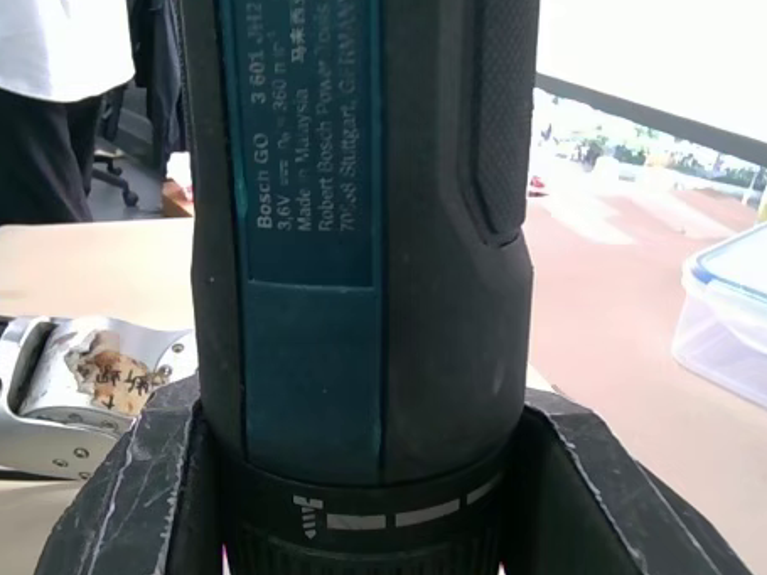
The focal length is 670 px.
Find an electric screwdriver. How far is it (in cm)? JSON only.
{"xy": [359, 51], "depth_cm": 5.8}
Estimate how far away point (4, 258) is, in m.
0.538
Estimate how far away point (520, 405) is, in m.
0.077
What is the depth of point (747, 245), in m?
0.473
